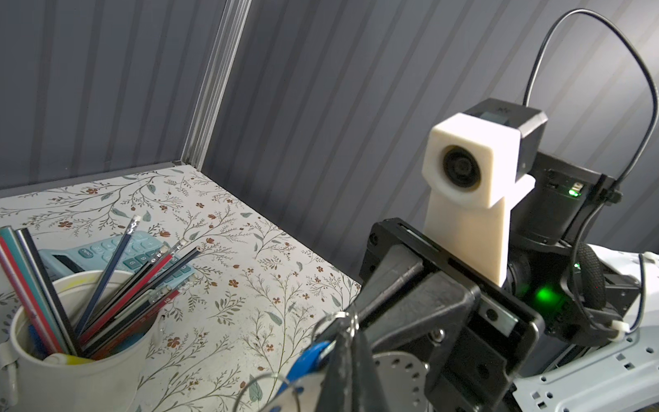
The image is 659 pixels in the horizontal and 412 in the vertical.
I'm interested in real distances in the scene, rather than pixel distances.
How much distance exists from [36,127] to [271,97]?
0.401m

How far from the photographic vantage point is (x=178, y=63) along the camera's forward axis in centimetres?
60.6

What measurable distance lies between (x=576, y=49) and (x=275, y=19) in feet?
1.983

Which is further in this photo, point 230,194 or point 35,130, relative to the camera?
point 230,194

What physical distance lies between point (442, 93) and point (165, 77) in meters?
0.580

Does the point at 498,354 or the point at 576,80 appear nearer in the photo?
the point at 498,354

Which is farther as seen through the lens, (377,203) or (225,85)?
(225,85)

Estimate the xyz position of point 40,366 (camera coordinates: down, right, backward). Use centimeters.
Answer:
(10.6, -20.5, -21.9)

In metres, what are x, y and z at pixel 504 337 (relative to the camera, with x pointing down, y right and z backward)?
(0.062, 0.088, -0.136)

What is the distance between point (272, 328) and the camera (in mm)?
462

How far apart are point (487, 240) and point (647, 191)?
1.992 feet

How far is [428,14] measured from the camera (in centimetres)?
51.4

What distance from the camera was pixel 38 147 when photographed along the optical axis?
0.480 metres

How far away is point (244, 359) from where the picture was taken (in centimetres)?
40.4

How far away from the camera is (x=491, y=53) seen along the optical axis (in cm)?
49.5

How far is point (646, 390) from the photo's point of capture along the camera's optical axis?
0.288m

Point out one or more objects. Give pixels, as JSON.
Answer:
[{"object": "keyring", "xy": [353, 322]}]

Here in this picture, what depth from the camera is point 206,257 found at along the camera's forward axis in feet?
1.697
